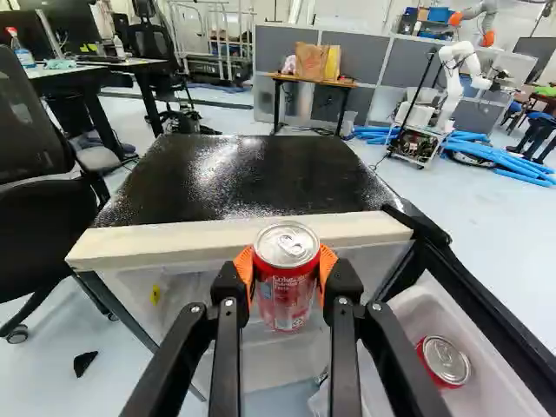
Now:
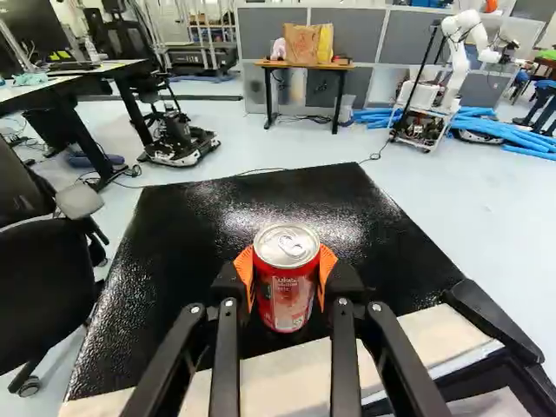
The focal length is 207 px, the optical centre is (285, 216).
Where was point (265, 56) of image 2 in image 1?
[277, 69]
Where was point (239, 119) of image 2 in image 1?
[247, 125]
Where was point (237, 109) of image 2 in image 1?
[247, 117]
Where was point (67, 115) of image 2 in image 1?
[89, 100]
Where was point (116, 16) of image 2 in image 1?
[145, 19]
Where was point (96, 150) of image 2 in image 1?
[111, 136]
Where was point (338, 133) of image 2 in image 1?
hidden
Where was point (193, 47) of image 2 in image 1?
[211, 58]
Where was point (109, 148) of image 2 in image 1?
[123, 138]
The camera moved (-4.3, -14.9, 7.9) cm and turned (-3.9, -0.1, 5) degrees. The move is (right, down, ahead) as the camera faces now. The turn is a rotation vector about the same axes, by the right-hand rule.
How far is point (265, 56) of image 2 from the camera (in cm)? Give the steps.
Same point in image 1: (277, 69)
Lens distortion: small
Corrected for the turn = (277, 69) rotated by (3.9, 0.1, -5) degrees = (263, 48)
Shift in y = 48 - 56 = -8 px, too small to triangulate
Depth ~ 259.5 cm
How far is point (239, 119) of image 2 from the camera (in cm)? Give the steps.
Same point in image 1: (247, 125)
Lens distortion: small
Corrected for the turn = (247, 125) rotated by (3.9, 0.1, -5) degrees = (237, 112)
Shift in y = 112 - 119 = -7 px, too small to triangulate
Depth ~ 297.5 cm
